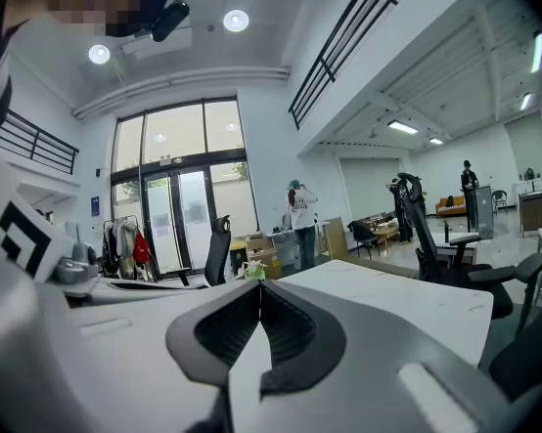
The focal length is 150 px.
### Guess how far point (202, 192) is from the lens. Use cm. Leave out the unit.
302.8

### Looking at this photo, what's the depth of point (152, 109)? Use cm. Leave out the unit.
271.7

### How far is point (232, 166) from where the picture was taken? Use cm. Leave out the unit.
323.2

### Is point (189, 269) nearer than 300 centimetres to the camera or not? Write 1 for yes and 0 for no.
1

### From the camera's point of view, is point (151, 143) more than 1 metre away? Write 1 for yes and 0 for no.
1

